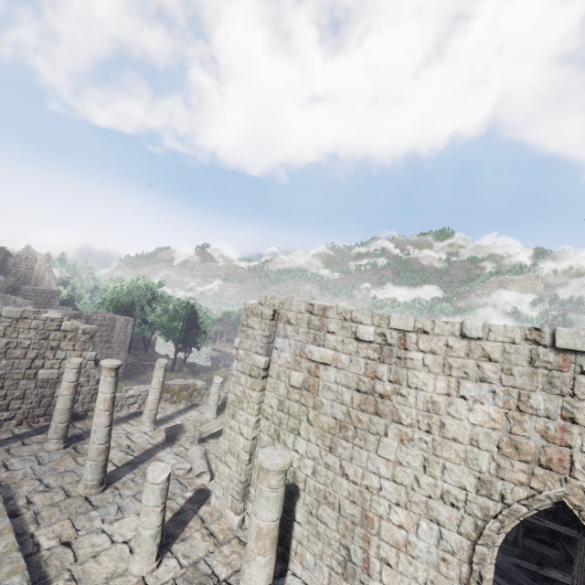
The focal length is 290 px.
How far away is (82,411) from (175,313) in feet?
64.9

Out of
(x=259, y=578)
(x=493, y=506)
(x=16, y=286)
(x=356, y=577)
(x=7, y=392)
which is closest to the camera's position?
(x=259, y=578)

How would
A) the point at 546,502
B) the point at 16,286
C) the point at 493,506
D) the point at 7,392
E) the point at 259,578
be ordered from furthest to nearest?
the point at 16,286, the point at 7,392, the point at 493,506, the point at 546,502, the point at 259,578

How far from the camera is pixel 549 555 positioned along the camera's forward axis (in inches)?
356

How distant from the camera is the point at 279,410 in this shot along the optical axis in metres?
8.52

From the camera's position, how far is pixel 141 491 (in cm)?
945

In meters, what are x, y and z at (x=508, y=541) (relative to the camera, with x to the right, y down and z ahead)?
(7.25, 8.35, 9.80)

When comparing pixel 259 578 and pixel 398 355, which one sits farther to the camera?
pixel 398 355

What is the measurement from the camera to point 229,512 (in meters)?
8.73

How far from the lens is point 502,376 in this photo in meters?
5.62

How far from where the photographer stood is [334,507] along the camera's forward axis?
7125 mm

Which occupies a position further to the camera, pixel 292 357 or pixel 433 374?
pixel 292 357

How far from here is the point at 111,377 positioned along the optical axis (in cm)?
912

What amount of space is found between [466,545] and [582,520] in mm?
1946

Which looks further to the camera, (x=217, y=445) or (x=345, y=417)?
(x=217, y=445)

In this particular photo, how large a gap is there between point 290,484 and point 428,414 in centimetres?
428

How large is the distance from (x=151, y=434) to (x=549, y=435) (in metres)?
14.5

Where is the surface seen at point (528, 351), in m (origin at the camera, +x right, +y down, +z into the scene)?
(4.41, 1.10, 5.46)

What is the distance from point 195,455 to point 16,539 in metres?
5.36

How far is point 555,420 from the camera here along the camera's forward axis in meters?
5.07

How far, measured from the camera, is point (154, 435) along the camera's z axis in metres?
13.5

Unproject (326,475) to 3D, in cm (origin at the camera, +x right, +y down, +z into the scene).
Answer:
(86, 461, 736)

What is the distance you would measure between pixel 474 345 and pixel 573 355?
1.47 m
